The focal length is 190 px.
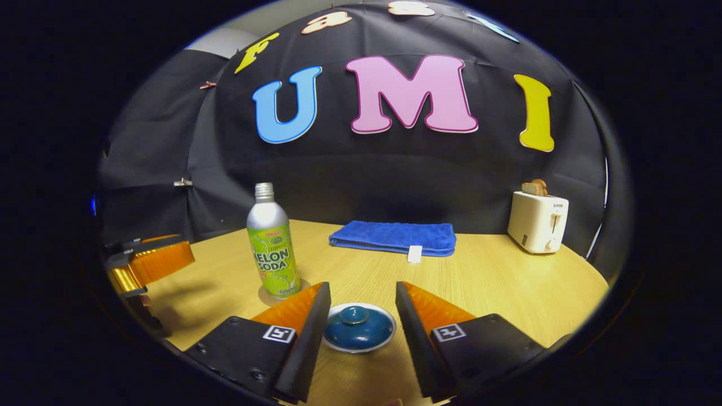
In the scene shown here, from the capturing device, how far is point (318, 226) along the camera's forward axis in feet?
2.252

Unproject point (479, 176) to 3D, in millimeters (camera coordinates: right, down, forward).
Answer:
(363, -106, 469)

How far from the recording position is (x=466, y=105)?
15.30 inches

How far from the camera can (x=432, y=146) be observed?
0.487 metres

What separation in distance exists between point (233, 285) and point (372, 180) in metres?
0.519

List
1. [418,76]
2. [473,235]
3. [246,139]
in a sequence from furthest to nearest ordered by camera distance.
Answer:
[246,139] → [473,235] → [418,76]

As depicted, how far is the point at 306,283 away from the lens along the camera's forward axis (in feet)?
0.972

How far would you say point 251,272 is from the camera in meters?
0.317

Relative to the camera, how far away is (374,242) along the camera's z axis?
49.5cm

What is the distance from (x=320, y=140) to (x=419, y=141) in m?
0.336

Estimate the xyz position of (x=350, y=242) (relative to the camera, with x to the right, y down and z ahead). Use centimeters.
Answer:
(-3.3, 11.5, 51.6)

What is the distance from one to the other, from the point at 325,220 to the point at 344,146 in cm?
33.2

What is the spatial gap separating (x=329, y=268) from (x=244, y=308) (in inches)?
8.40

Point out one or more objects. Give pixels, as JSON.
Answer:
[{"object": "water bottle", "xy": [273, 248]}, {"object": "lidded teacup", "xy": [359, 327]}]

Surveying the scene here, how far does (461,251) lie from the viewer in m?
0.428

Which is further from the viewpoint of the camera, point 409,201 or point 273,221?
point 409,201

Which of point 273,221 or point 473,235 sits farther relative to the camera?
point 473,235

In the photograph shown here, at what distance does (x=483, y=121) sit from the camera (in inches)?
15.27
